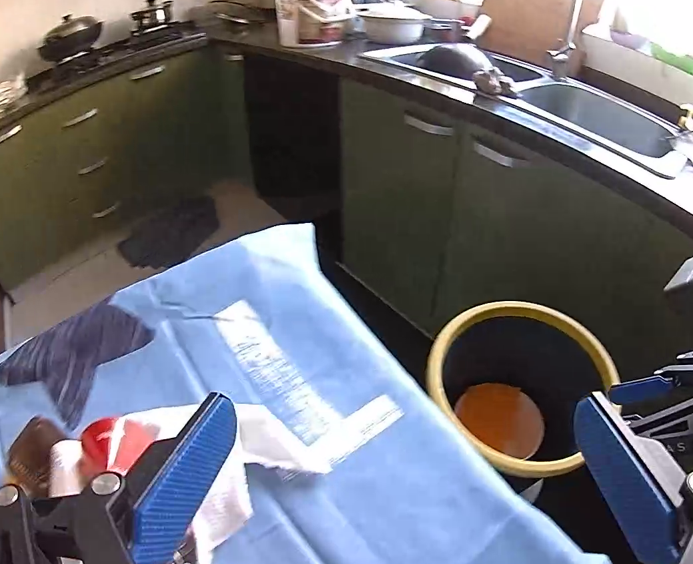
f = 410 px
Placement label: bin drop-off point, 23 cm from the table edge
Operator: Tell me how far into the scene point (565, 211) sits, measured from the camera. Answer in cm.
Robot: 63.6cm
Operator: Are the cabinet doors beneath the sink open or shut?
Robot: The cabinet doors beneath the sink are shut.
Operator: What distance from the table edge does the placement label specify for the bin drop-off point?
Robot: The label specifies a distance of 23 cm from the table edge.
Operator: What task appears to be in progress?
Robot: Apparently clearing items from the table into the bin.
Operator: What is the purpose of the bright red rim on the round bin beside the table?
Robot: The rim is yellow, not red.
